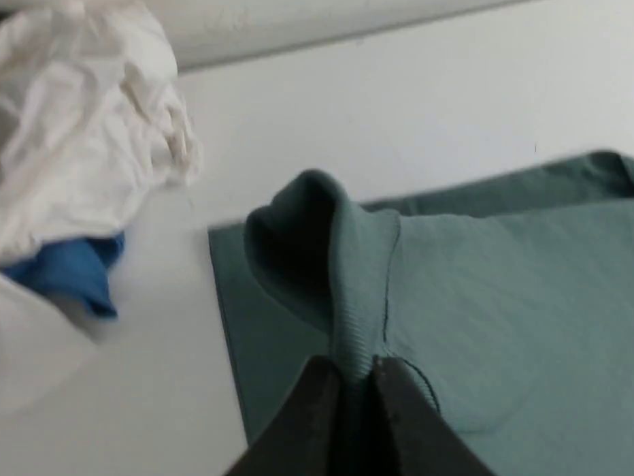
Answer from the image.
Q: Point (x=79, y=101) is how far from point (x=160, y=388)? Answer in mm. No need to be exact.
A: 167
Q: From the camera's viewpoint, is point (x=282, y=355) closer in than point (x=199, y=92)? Answer yes or no.
A: Yes
Q: delta depth point (x=160, y=388) vs point (x=402, y=413)? Answer in mm. No need to be exact.
A: 267
Q: I want to know how far point (x=532, y=205) is from the camera. Answer in mm. No need to be exact.
A: 395
Q: Estimate how far from the lens point (x=79, y=101) is. Answer in mm. No need to be exact.
A: 344
Q: Please estimate how far point (x=20, y=192) lies from point (x=402, y=413). Answer in mm. No need to be exact.
A: 298
